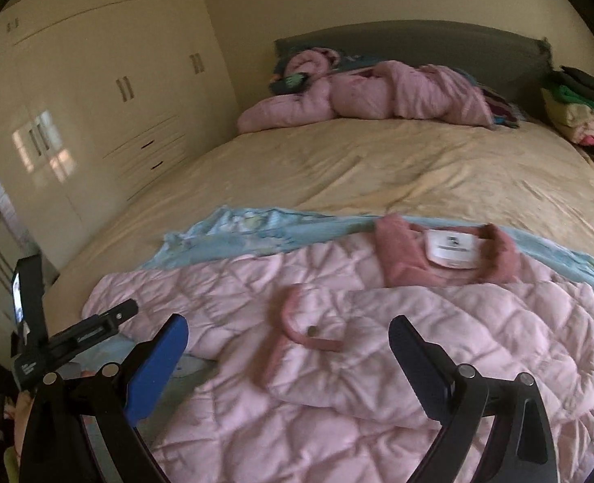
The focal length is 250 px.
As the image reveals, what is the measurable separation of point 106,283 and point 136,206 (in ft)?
1.820

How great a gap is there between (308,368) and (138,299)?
0.352 meters

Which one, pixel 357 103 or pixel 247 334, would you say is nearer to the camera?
pixel 247 334

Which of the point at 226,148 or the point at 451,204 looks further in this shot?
the point at 226,148

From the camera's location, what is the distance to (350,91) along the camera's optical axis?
3.382 feet

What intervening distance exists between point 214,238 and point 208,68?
230.2 centimetres

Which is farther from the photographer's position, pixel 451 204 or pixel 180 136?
pixel 180 136

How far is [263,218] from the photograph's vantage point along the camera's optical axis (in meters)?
0.548

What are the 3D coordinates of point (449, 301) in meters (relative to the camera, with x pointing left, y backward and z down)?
(-0.173, -0.238, 0.066)

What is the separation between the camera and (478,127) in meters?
0.786

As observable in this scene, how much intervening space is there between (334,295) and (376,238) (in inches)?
4.39

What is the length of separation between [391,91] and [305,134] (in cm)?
45.9

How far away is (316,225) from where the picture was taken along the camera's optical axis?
442mm

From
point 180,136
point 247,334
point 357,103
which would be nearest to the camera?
point 247,334

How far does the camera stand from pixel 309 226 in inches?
17.54

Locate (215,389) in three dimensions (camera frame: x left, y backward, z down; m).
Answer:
(0.092, -0.237, 0.167)

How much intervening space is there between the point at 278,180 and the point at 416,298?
1.838 feet

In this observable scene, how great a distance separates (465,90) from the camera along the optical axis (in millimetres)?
715

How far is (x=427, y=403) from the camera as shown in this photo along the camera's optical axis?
0.065 m

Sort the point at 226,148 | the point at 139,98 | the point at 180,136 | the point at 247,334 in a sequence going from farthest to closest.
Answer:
the point at 180,136 → the point at 139,98 → the point at 226,148 → the point at 247,334

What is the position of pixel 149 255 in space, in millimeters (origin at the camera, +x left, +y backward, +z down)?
(378, -563, 34)

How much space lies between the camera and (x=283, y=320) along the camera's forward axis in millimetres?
273

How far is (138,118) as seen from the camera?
4.968 feet
